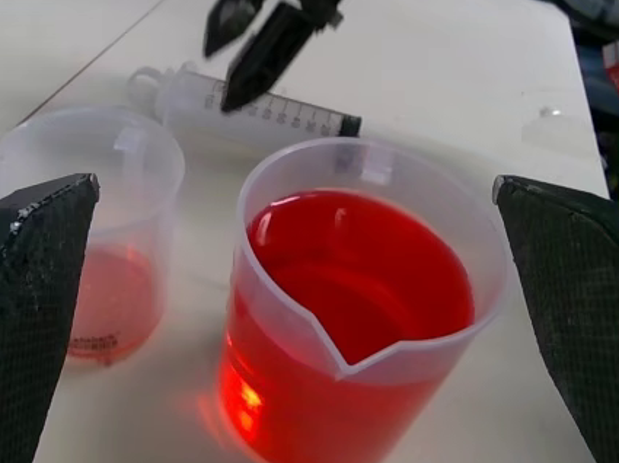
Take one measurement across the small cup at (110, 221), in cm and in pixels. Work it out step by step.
Actual size: about 10.3 cm
Opposite edges: (56, 112), (159, 321)
Size in pixels = sqrt((159 - 56)^2 + (321 - 112)^2) = 233 px
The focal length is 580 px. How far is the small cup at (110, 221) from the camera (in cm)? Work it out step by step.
Distance from the camera = focal length * actual size / size in pixels = 580 * 10.3 / 233 = 25.6 cm
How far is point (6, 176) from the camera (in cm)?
22.7
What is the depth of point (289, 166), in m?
0.220
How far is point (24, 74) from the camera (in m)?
0.405
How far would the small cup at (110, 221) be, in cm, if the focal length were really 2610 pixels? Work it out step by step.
Distance from the camera = focal length * actual size / size in pixels = 2610 * 10.3 / 233 = 115.4 cm
